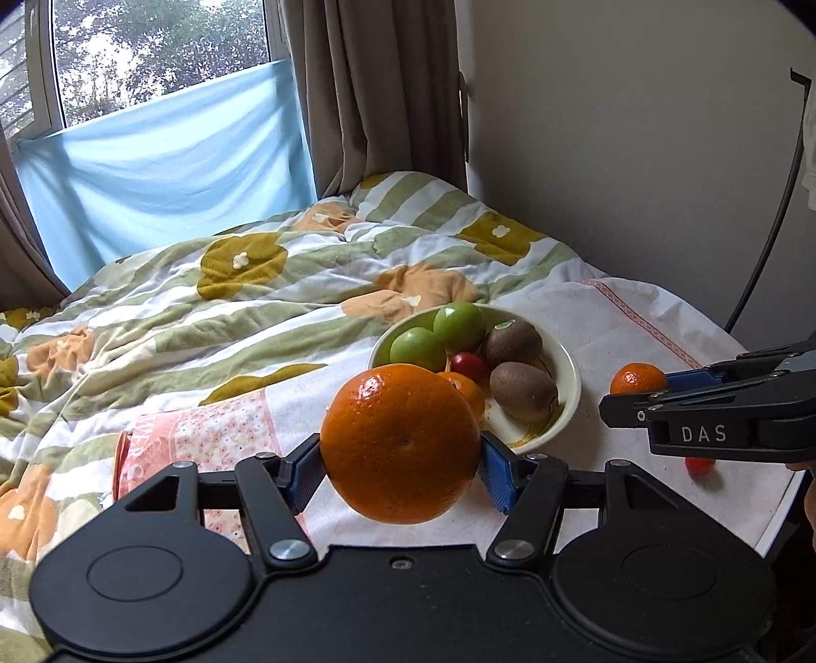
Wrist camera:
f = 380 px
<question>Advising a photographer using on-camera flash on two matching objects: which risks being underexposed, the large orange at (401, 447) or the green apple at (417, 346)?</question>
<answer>the green apple</answer>
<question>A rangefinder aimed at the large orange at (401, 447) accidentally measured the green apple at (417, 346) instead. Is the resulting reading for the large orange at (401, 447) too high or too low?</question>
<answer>too high</answer>
